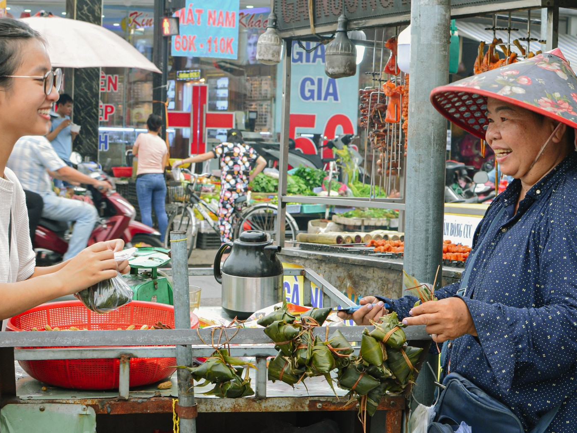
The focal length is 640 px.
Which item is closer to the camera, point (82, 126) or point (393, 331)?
point (393, 331)

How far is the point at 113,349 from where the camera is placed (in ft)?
5.94

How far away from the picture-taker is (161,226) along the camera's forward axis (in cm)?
881

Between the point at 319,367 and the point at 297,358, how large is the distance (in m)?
0.07

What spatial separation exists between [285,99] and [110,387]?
384 cm

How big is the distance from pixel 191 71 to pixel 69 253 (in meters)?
7.95

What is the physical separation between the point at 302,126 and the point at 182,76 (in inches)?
109

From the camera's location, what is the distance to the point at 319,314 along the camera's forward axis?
1897mm

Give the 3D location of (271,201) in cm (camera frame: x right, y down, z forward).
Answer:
(-26, -24, 976)

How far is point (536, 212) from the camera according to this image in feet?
5.71

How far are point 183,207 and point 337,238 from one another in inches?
147

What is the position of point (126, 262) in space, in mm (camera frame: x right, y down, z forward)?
(-449, 126, 1746)

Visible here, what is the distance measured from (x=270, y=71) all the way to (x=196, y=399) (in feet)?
40.8

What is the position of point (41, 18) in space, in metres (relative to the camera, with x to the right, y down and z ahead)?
(-2.87, -2.30, 7.26)

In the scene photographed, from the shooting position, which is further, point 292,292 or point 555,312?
point 292,292

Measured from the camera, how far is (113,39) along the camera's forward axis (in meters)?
7.40

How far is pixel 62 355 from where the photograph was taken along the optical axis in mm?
1790

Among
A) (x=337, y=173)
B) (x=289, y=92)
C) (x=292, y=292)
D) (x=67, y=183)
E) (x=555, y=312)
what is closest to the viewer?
(x=555, y=312)

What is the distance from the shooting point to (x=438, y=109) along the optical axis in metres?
2.27

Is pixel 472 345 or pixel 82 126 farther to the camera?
pixel 82 126

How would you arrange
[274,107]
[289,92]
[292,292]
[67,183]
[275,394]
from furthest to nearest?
[274,107], [67,183], [289,92], [292,292], [275,394]

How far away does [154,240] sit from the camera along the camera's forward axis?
273 inches

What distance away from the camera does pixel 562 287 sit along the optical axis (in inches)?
62.3
